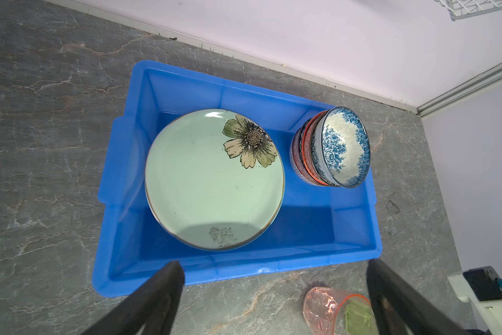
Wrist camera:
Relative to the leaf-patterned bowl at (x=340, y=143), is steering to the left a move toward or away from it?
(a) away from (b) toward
a
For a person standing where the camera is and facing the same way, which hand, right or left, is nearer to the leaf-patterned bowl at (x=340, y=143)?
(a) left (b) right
b
